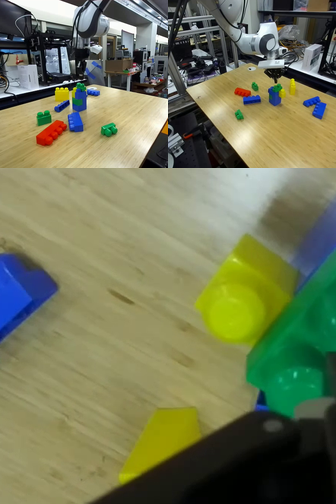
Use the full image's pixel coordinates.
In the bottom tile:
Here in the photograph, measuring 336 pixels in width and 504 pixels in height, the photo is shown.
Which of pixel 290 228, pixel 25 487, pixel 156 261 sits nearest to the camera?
pixel 290 228

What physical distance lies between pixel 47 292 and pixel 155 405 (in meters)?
0.108

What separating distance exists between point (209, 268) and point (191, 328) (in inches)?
1.77

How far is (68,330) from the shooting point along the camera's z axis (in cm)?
40.3

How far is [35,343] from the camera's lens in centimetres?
41.6

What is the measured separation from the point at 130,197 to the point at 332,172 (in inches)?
4.87

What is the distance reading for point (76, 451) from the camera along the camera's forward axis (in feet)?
1.471

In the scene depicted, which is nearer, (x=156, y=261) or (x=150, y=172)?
(x=150, y=172)

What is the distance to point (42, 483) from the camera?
473 mm

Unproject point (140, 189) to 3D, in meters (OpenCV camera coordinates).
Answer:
(-0.016, -0.089, 0.344)

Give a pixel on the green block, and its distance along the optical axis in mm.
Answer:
(330, 309), 185 mm

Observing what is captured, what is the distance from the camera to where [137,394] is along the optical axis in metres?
0.409

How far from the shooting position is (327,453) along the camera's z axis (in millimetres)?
107

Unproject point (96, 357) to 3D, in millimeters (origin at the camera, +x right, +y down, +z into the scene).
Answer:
(-49, 15, 406)

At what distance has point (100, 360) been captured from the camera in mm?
406

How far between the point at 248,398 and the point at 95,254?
14.0cm

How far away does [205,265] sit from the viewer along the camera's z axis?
0.351m

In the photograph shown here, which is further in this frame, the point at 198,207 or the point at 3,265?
the point at 3,265
